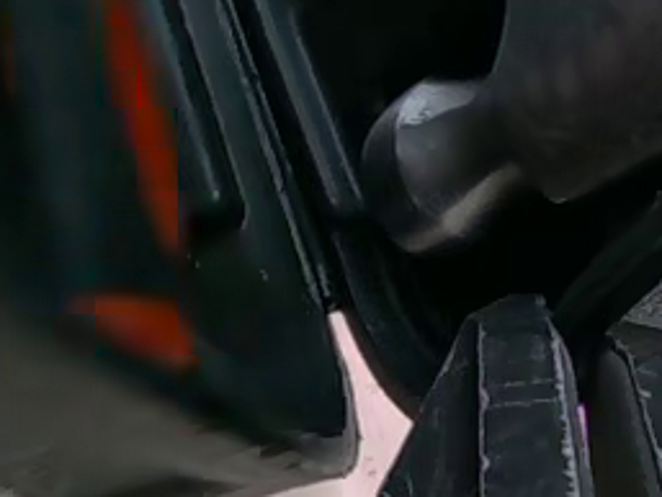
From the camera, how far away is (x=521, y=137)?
100 millimetres

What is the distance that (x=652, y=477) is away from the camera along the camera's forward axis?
7.0cm

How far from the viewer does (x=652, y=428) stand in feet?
0.246

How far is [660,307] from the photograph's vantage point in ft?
0.336

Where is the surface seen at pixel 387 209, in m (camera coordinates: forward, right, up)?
(0.119, 0.007, 0.005)

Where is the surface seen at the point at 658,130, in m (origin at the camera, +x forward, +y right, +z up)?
(0.087, 0.029, 0.011)

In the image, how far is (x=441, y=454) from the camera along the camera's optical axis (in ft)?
0.251

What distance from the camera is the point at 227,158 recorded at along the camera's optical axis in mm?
121

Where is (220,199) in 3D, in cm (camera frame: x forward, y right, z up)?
(11.7, -1.2, 0.5)

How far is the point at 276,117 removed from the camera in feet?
0.435

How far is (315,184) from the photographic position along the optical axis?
13.0cm

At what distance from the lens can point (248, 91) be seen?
5.14 inches
